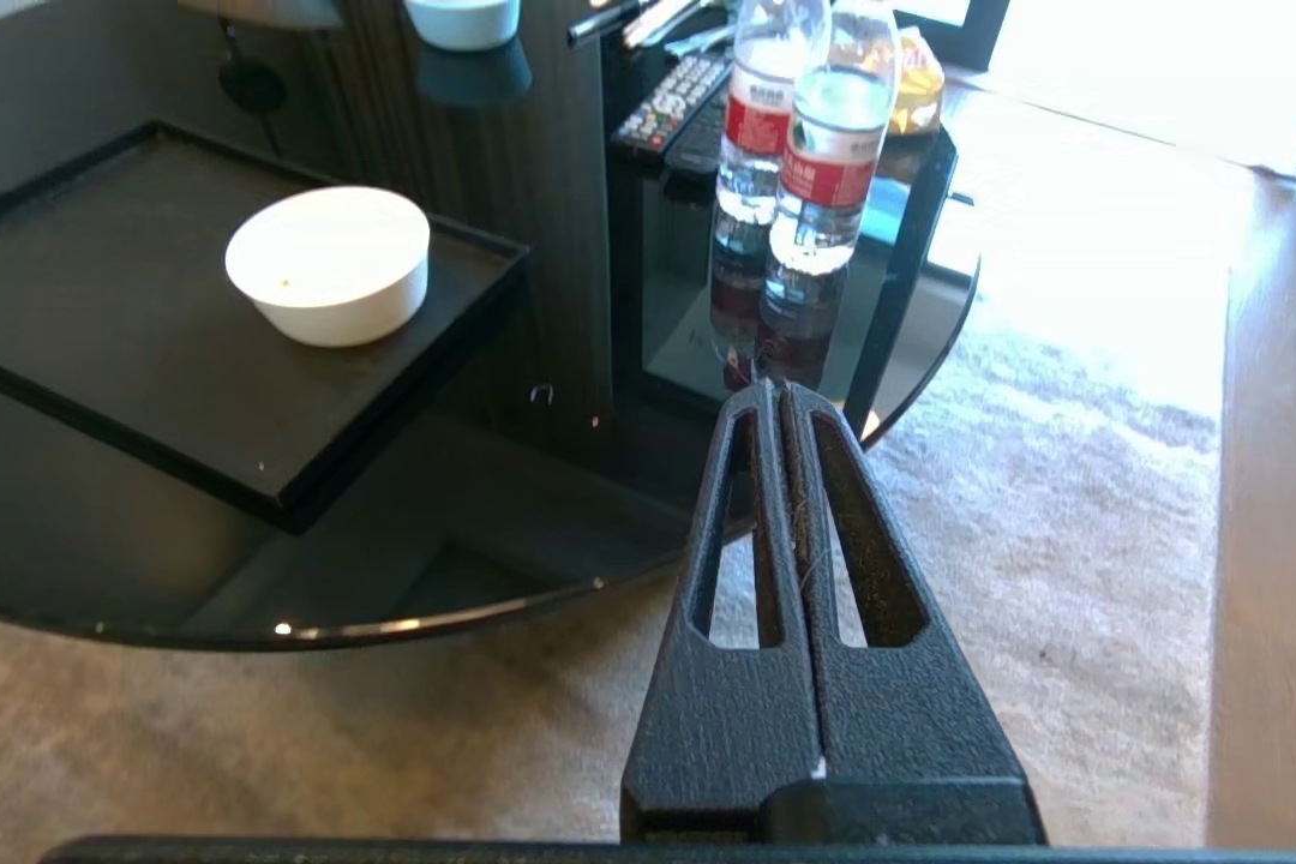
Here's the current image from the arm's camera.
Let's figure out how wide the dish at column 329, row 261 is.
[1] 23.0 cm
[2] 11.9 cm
2
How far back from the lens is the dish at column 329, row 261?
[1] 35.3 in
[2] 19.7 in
2
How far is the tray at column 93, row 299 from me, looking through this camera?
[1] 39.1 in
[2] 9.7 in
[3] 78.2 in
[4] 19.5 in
4
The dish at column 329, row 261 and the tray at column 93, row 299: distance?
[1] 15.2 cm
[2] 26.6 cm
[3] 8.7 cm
1
